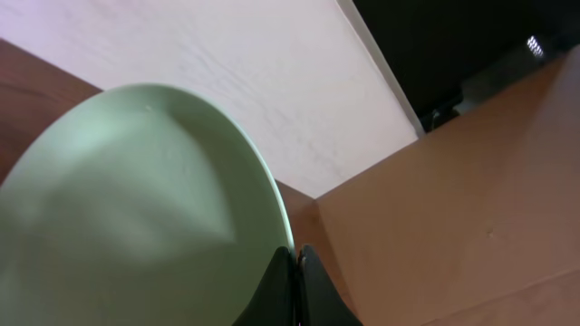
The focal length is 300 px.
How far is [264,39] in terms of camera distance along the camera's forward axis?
473 mm

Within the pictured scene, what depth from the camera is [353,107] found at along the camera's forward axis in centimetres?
66.1

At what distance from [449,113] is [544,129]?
20.5 cm

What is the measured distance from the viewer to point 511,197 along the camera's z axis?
63.7cm

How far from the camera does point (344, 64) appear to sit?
1.838 feet

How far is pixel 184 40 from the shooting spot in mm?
436

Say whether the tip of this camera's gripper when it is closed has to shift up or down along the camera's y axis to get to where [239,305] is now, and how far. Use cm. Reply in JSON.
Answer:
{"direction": "down", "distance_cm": 2.5}

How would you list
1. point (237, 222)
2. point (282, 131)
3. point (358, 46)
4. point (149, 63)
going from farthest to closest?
1. point (282, 131)
2. point (358, 46)
3. point (149, 63)
4. point (237, 222)

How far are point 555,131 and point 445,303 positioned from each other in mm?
447

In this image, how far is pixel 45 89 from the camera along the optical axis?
15.00 inches

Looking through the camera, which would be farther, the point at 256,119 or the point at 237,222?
the point at 256,119

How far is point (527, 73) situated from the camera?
0.709 metres

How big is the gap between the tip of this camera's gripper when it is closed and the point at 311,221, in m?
0.767

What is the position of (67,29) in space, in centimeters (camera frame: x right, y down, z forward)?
(-28.3, -17.1, 37.5)

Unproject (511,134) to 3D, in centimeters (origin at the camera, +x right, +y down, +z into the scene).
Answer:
(52.1, -6.4, 67.7)

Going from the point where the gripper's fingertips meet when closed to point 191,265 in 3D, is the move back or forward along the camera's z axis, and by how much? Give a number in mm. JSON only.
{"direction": "forward", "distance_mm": 34}

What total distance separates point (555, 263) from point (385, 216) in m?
0.348

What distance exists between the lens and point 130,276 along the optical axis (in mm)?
129

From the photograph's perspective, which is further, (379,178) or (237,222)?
(379,178)

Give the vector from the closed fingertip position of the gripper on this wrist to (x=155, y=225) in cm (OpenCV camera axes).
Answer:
(-5.9, -0.7, 3.6)

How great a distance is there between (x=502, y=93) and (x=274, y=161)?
589mm

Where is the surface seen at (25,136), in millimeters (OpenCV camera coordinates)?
(-293, -29, 327)

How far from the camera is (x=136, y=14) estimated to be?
383 millimetres

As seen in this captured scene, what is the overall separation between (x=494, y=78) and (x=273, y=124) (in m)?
0.571

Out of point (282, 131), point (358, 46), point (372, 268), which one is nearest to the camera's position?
point (358, 46)

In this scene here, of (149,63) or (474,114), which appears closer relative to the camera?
(149,63)

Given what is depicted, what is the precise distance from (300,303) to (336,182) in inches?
33.26
